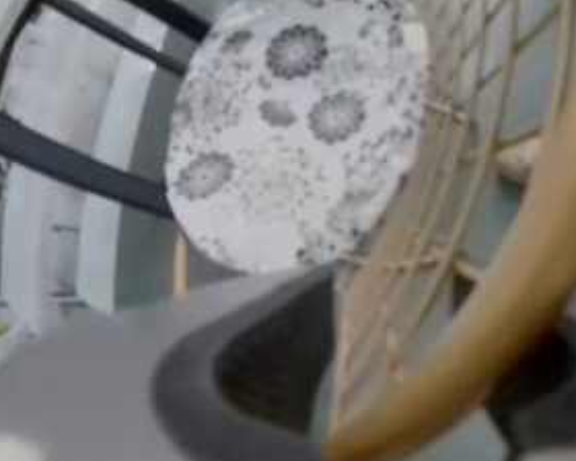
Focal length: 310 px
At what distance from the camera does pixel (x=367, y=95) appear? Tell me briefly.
Roughly 31.0cm from the viewpoint.
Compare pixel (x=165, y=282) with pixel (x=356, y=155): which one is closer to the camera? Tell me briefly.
That would be pixel (x=356, y=155).
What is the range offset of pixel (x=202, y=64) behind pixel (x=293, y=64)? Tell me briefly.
Pixel (x=202, y=64) sits 7.7cm further back.
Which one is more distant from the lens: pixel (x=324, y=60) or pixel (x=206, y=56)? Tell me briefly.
pixel (x=206, y=56)
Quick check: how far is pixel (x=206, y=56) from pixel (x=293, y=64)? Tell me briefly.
roughly 16.4cm
